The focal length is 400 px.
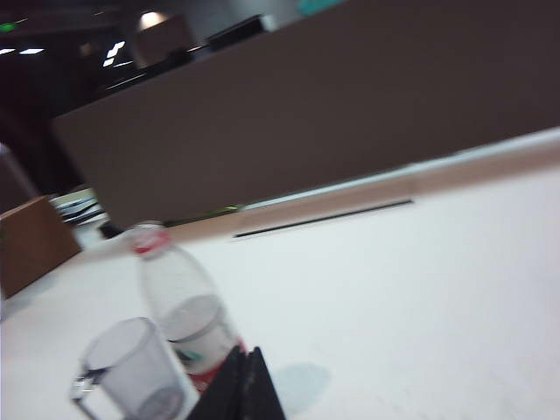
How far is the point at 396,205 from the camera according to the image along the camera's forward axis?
28.46 inches

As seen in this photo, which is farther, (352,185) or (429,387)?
(352,185)

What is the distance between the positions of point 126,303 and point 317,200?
432mm

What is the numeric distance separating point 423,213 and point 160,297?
18.44 inches

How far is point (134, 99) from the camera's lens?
2.868ft

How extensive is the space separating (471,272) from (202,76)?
2.014ft

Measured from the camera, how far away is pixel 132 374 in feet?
1.363

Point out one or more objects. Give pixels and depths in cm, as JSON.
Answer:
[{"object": "bottle", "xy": [179, 297], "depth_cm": 35.1}]

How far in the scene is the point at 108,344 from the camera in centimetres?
46.4

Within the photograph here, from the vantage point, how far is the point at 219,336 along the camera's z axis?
371mm

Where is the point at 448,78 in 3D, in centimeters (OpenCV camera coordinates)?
(28.8, -23.0, 70.6)

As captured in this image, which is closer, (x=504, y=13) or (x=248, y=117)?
(x=504, y=13)

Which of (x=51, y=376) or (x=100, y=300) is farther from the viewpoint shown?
(x=100, y=300)

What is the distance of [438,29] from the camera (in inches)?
26.44

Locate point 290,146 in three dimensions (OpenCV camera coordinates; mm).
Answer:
(11, -132, 843)

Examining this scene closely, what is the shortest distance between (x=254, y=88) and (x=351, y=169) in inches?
10.18

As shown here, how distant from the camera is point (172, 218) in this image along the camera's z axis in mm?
1027

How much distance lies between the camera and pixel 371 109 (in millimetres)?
764
